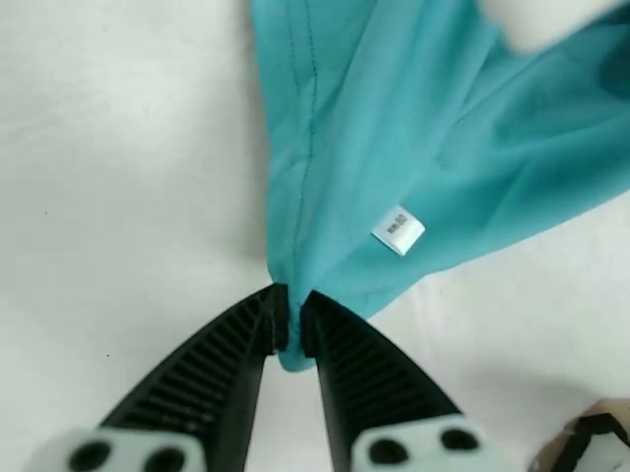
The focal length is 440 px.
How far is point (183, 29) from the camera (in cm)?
17.5
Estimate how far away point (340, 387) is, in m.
0.09
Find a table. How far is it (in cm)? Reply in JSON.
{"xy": [119, 147], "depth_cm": 19.4}
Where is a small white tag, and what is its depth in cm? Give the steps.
Location: (399, 228)
Endpoints: (386, 245), (411, 215)
Size in pixels = √((411 − 386)² + (245 − 215)²) = 39 px
Physical size ≈ 1.5 cm
Distance = focal length × physical size ÷ size in pixels = 440 × 1.5 ÷ 39 = 16.9 cm
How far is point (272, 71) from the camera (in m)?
0.17
